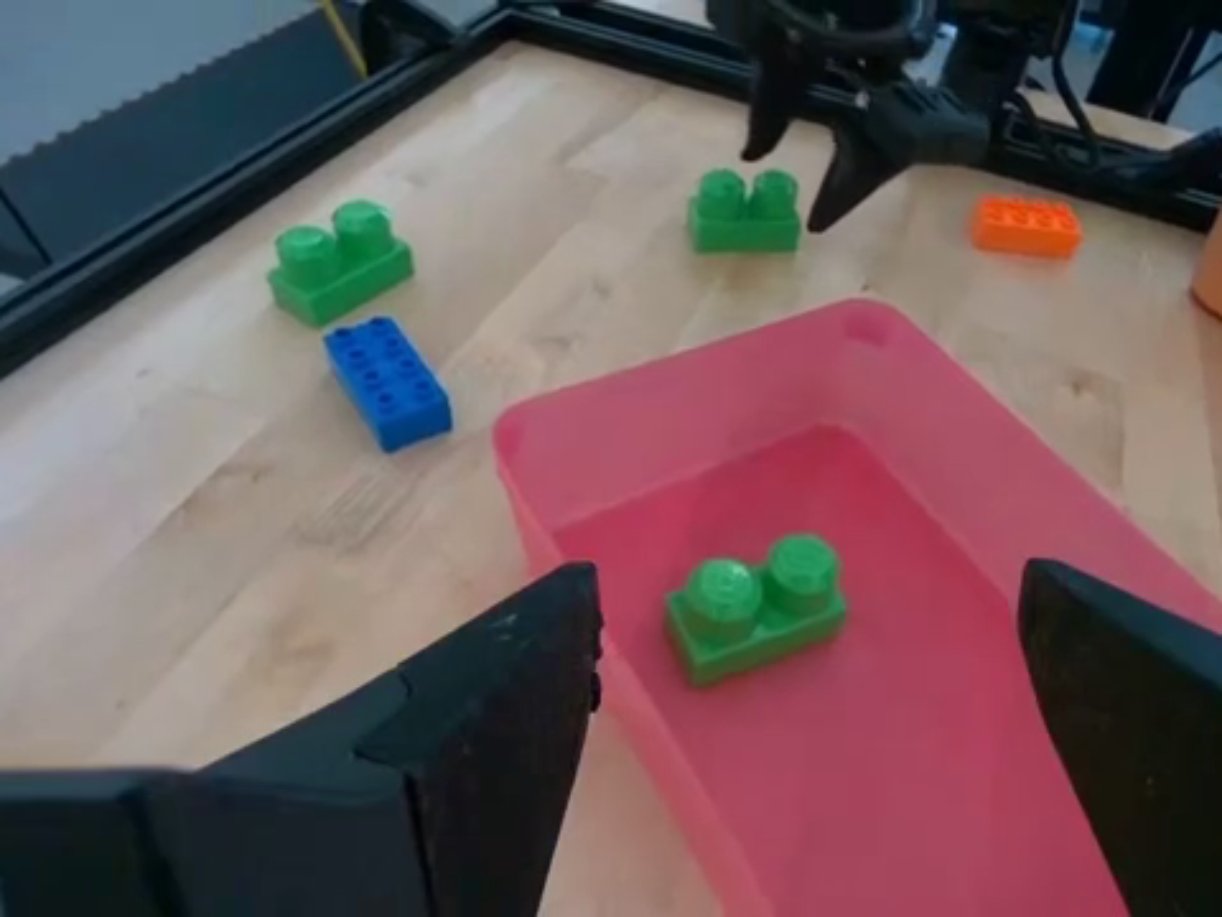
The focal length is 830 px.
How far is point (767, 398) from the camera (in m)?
0.367
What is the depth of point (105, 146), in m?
2.051
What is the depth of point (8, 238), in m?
1.741
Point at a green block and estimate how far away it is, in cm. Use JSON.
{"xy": [342, 266], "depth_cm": 40.1}
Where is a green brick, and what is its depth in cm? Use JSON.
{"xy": [742, 220], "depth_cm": 48.1}
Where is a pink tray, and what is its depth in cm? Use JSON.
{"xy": [856, 767], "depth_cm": 28.5}
